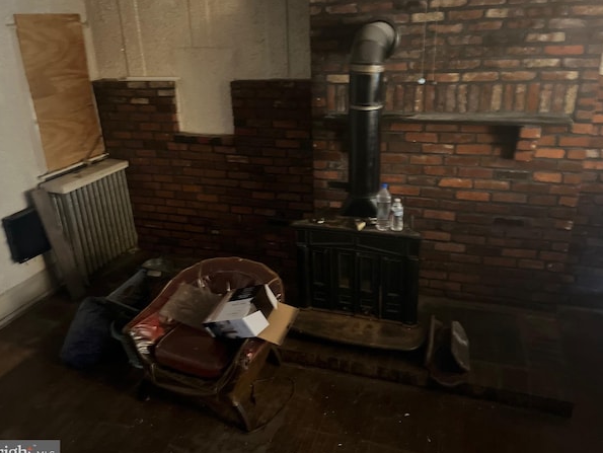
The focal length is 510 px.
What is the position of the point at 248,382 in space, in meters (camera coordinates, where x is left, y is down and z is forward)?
(0.28, 0.82, 2.69)

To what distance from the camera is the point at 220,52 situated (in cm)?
378

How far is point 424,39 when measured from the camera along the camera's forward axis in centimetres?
298

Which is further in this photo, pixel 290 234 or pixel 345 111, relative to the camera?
pixel 290 234

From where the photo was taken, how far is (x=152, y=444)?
2617 millimetres

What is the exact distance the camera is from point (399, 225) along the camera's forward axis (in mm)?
2967

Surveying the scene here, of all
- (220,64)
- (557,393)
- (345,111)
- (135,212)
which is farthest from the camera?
(135,212)

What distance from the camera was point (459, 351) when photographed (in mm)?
2901

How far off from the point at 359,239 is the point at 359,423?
3.29 ft

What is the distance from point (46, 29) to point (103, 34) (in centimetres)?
48

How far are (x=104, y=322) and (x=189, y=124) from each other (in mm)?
1711

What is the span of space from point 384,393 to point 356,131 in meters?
1.51

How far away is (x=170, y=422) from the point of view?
2.76 metres

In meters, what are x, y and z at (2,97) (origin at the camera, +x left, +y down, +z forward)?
(1.99, -0.86, 3.41)

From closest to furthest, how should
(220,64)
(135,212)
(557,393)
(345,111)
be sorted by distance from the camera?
(557,393) < (345,111) < (220,64) < (135,212)

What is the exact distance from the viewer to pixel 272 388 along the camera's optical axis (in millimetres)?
2955

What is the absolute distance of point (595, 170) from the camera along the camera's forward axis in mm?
3203

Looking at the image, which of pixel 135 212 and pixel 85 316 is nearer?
pixel 85 316

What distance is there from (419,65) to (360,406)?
2.00m

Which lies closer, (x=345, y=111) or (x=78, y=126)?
(x=345, y=111)

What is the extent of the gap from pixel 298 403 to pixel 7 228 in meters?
2.32

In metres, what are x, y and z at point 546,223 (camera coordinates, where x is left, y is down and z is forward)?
(-1.53, -0.02, 3.18)

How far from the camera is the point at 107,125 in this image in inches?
168
